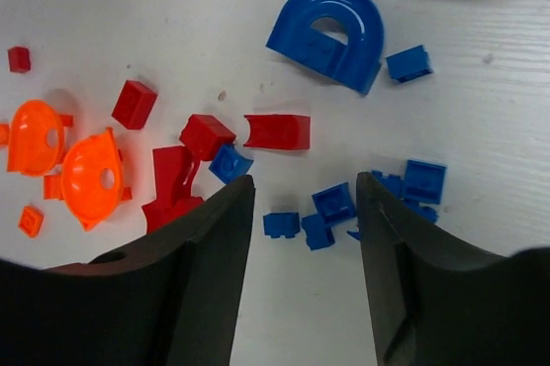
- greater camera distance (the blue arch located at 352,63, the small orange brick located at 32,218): The small orange brick
